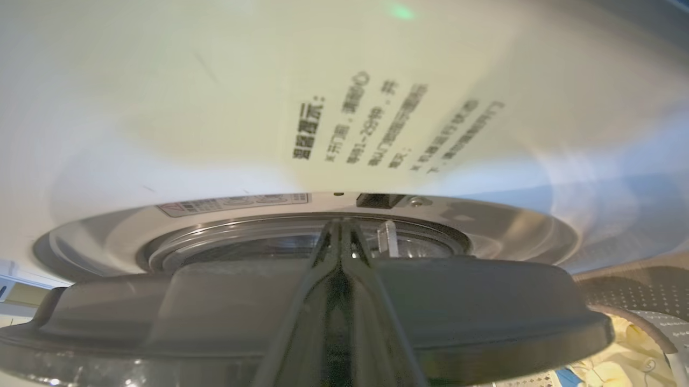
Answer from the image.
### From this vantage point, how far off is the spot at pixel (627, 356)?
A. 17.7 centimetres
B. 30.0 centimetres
B. 30.0 centimetres

